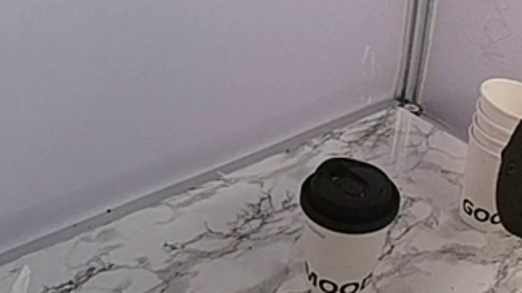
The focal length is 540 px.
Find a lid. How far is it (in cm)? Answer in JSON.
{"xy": [348, 195], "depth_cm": 45.0}
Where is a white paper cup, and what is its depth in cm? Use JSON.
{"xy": [480, 214], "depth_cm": 56.7}
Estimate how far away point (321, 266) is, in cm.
48.7
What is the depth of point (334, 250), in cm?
46.2
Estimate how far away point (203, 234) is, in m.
0.606
